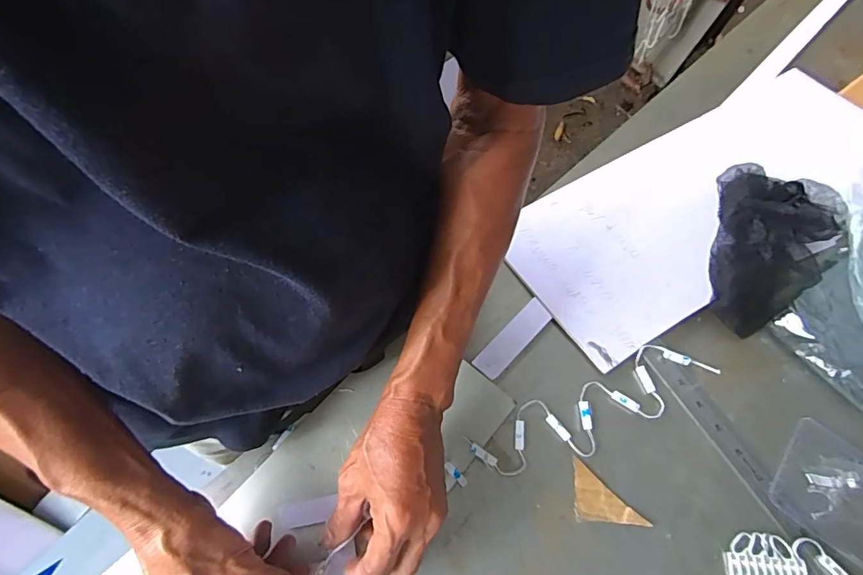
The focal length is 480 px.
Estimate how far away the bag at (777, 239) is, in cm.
51.6
